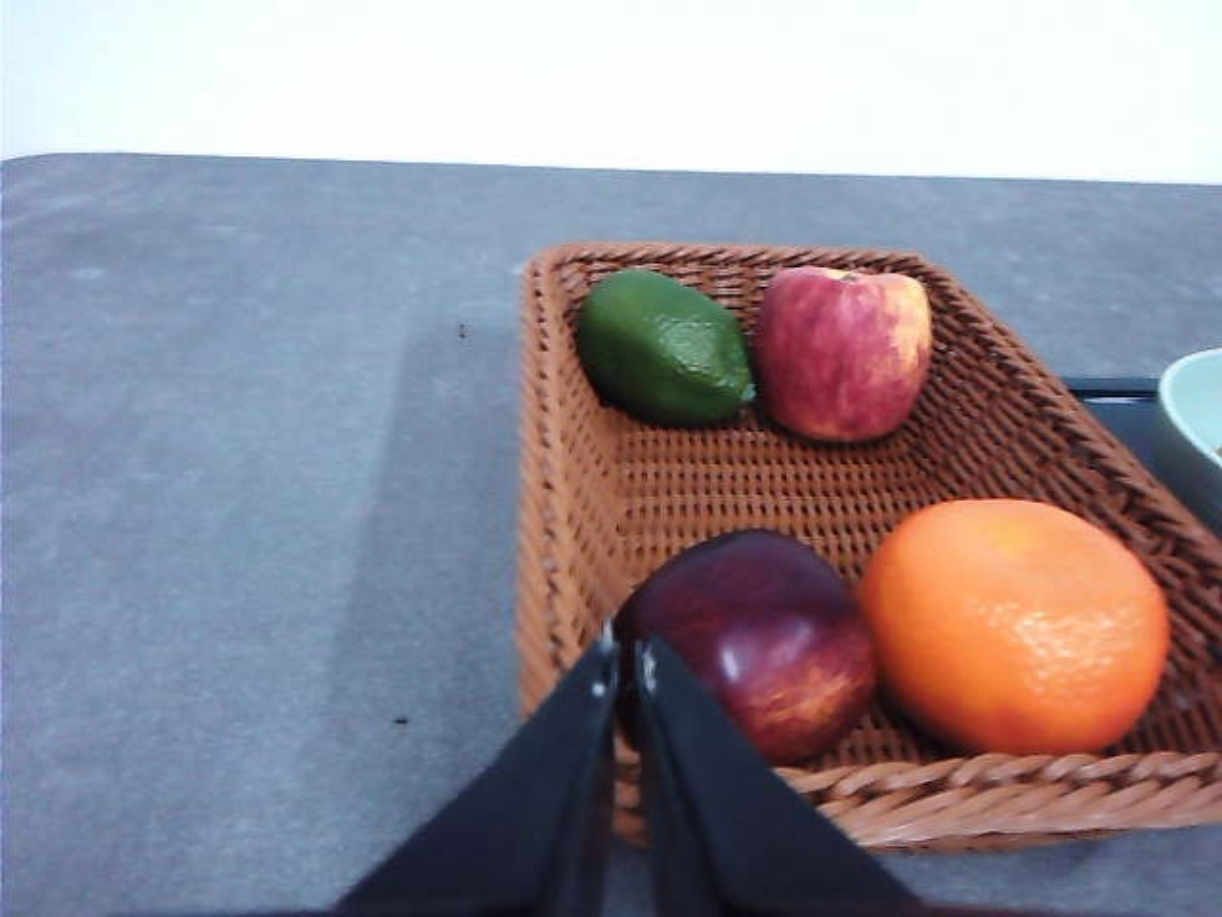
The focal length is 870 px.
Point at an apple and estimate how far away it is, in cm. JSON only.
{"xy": [842, 342], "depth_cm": 33.1}
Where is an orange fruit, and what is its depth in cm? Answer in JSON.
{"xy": [1020, 629], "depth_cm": 21.1}
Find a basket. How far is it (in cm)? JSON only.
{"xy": [621, 491], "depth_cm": 33.6}
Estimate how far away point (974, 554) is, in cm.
22.9
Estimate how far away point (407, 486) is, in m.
0.346
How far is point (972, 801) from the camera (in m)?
0.174
